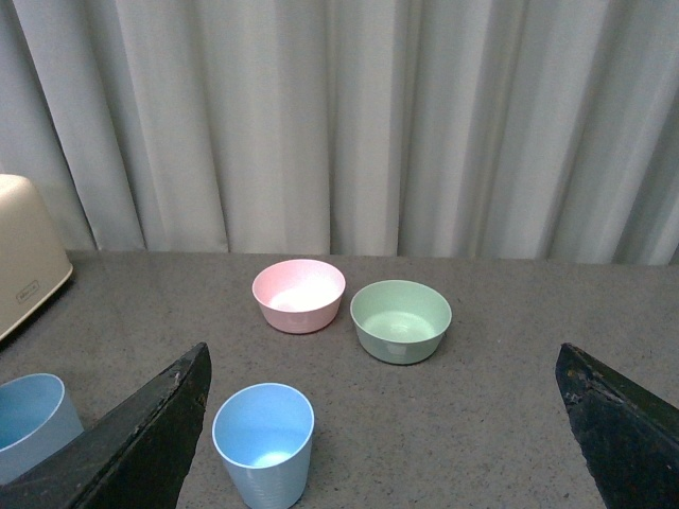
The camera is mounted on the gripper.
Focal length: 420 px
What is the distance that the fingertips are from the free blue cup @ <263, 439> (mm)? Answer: Approx. 318 millimetres.
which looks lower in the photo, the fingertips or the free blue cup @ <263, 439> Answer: The free blue cup @ <263, 439>.
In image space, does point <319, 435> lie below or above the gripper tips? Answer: Below.
